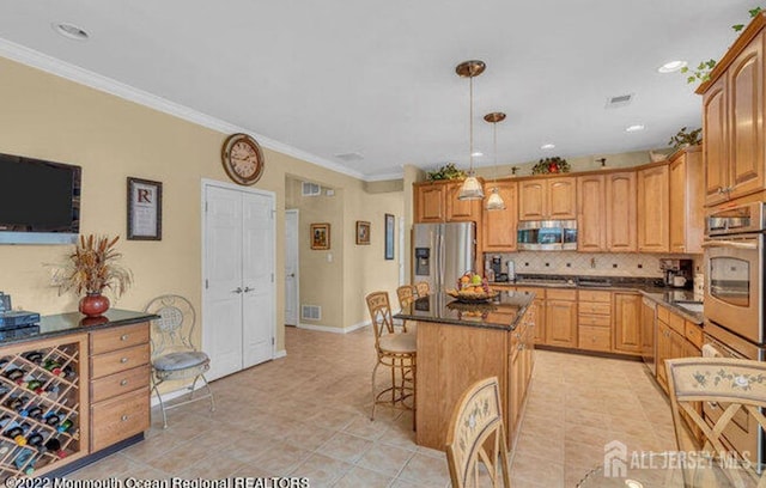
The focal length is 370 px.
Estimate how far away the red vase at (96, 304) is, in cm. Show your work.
Endpoints: (78, 305), (109, 305)
Actual size ≈ 21.0 cm
Size in the image = 109 - 78 = 31 px
Depth = focal length * actual size / size in the image = 370 * 21.0 / 31 = 250.6 cm
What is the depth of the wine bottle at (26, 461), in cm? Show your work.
Endpoints: (32, 450), (23, 473)
Actual size ≈ 13.7 cm
Size in the image = sqrt((32 - 23)^2 + (473 - 450)^2) = 25 px
Depth = focal length * actual size / size in the image = 370 * 13.7 / 25 = 202.8 cm
